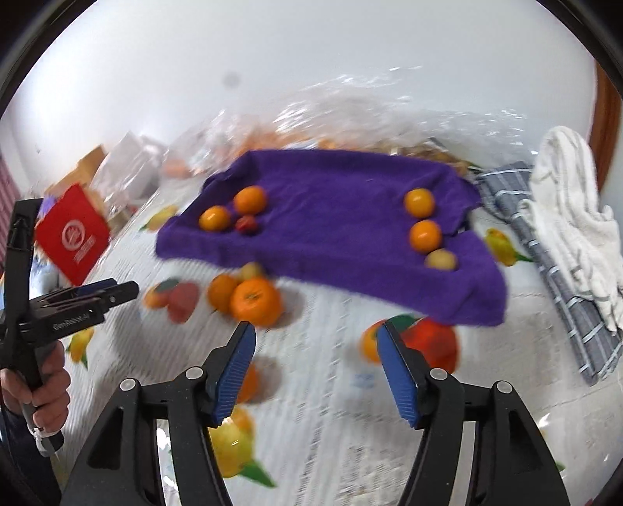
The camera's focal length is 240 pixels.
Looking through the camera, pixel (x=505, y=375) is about 14 centimeters away.
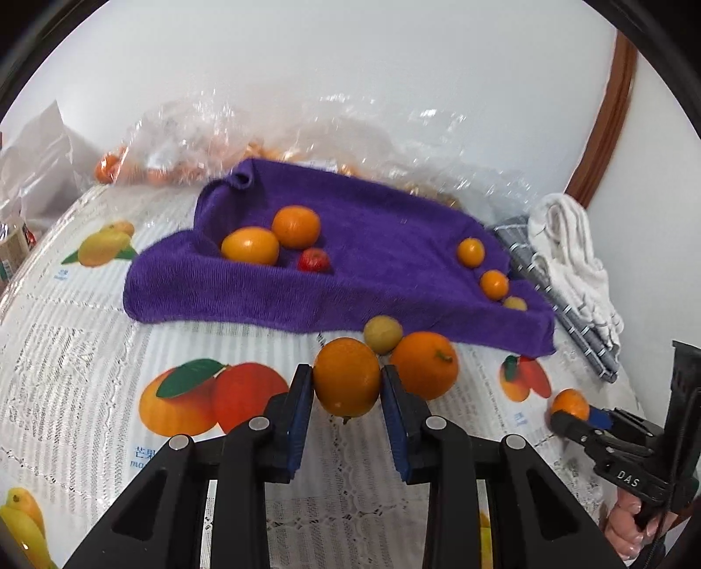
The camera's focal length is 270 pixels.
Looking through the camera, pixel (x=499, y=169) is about 44 centimeters away.
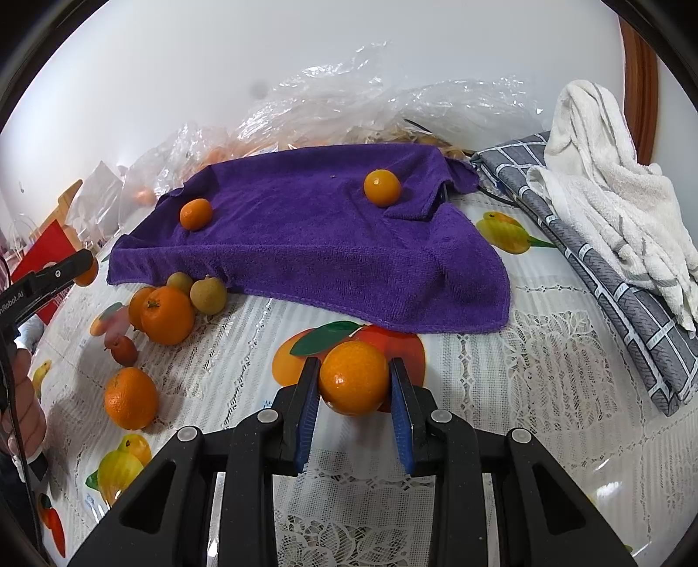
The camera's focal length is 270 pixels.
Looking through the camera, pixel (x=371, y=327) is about 15 centimeters away.
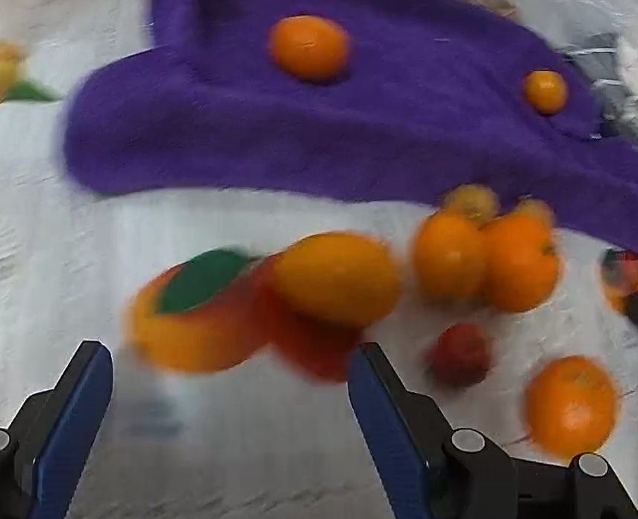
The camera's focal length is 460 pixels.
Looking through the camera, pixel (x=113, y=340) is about 13 centimeters away.
